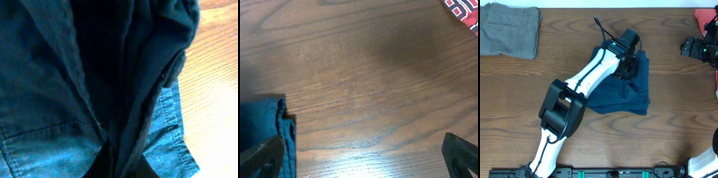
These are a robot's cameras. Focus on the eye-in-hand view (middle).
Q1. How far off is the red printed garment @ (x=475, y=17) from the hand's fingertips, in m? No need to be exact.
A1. 0.21

